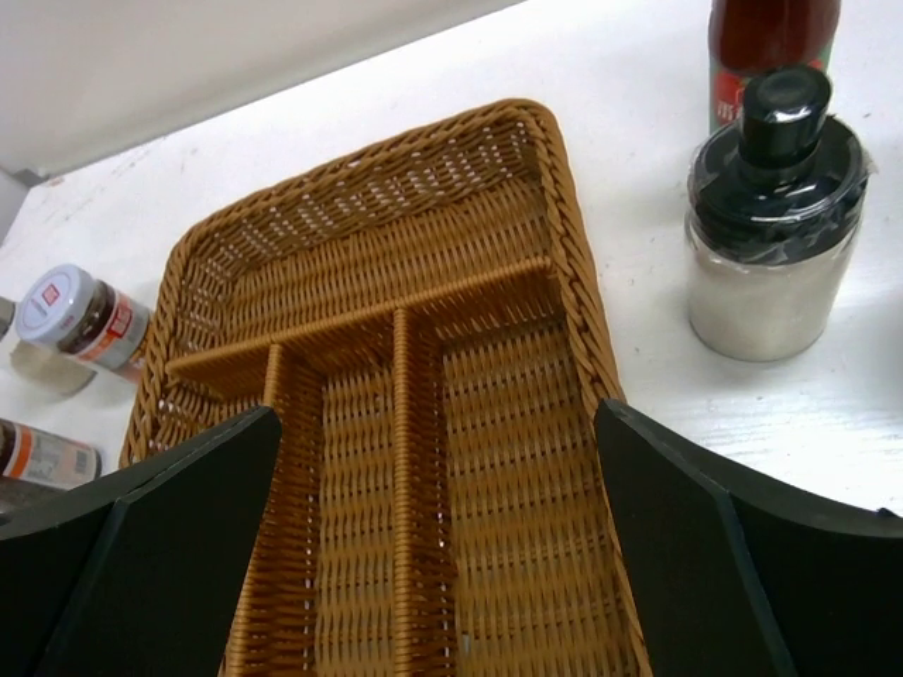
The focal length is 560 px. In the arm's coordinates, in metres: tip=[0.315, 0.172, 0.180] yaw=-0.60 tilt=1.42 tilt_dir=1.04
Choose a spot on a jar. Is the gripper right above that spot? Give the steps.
Jar: pixel (74, 313)
Spot straight below the gripper: (569, 526)
Error right in the picture ≈ -0.303 m
Error up in the picture ≈ 0.151 m
Picture right, in the arm's axes = (cos(yaw), sin(yaw)) = (cos(-0.60), sin(-0.60)) = (0.825, -0.565)
Picture up, in the arm's axes = (-sin(yaw), cos(yaw)) = (0.565, 0.825)
Move = error right × picture right + error up × picture up = -0.303 × (0.825, -0.565) + 0.151 × (0.565, 0.825) = (-0.165, 0.296) m
New position = tip + move = (0.315, 0.172) + (-0.165, 0.296) = (0.150, 0.468) m
Length of the move = √((-0.165)² + 0.296²) = 0.339 m
Lined up (within 0.02 m)? 0.339 ≥ 0.02, so no
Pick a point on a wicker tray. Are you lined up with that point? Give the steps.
Wicker tray: pixel (490, 549)
Spot straight below the gripper: (569, 526)
Error right in the picture ≈ -0.042 m
Error up in the picture ≈ -0.007 m
Picture right, in the arm's axes = (cos(yaw), sin(yaw)) = (cos(-0.60), sin(-0.60)) = (0.825, -0.565)
Picture up, in the arm's axes = (-sin(yaw), cos(yaw)) = (0.565, 0.825)
Move = error right × picture right + error up × picture up = -0.042 × (0.825, -0.565) + (-0.007) × (0.565, 0.825) = (-0.039, 0.018) m
New position = tip + move = (0.315, 0.172) + (-0.039, 0.018) = (0.276, 0.190) m
Length of the move = √((-0.039)² + 0.018²) = 0.043 m
Lined up (within 0.02 m)? 0.043 ≥ 0.02, so no
